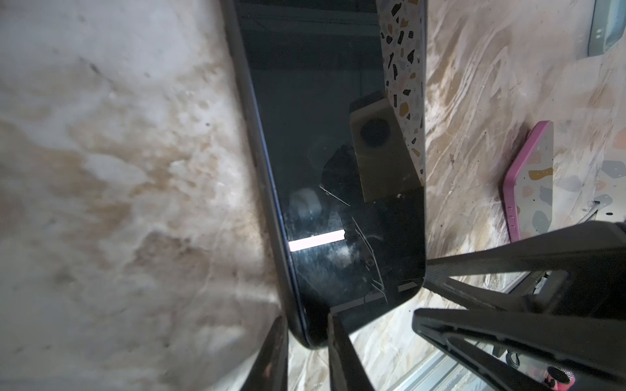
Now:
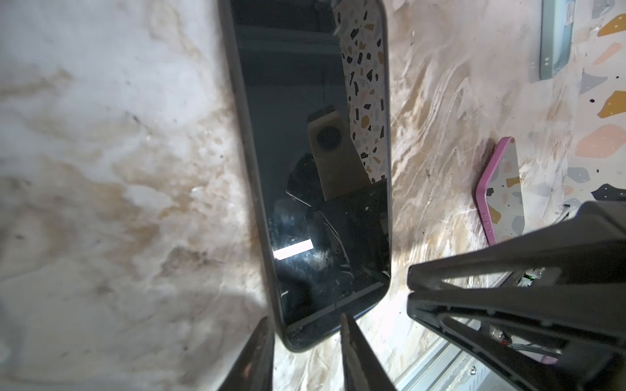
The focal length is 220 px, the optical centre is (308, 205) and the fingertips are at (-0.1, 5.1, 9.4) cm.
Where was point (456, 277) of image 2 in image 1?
[471, 274]
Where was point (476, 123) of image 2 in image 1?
[511, 102]
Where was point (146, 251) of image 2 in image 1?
[115, 235]
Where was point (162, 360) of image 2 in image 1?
[139, 357]
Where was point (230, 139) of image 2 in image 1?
[218, 103]
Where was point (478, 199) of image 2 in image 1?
[504, 190]
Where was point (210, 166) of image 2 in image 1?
[194, 135]
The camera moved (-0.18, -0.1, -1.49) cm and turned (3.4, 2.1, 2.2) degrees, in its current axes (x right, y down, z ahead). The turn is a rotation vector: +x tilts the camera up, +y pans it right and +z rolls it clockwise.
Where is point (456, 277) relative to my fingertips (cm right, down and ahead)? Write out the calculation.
In image 1: (471, 274)
Lens distortion: small
Without the rotation = (471, 274) rotated by (-3.4, -2.1, -2.2) degrees = (465, 280)
Shift in x = 465 − 456 = 9 px, too small to triangulate
Depth by eye ≈ 11.2 cm
Right of the camera ≈ 7.5 cm
Down from the camera ≈ 3.4 cm
From the fingertips = (right, down, depth) − fingertips = (7.5, 3.4, 11.2) − (-0.1, 5.1, 9.4) = (7.6, -1.7, 1.8) cm
If I closed now, would that point be between the fingertips? no
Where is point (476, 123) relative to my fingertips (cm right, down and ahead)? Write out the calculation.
In image 1: (511, 102)
Lens distortion: small, but non-square pixels can throw off triangulation
Depth by eye ≈ 18.9 cm
Right of the camera ≈ 14.4 cm
Down from the camera ≈ -6.7 cm
From the fingertips = (right, down, depth) − fingertips = (14.4, -6.7, 18.9) − (-0.1, 5.1, 9.4) = (14.5, -11.8, 9.5) cm
If I closed now, would that point be between the fingertips? no
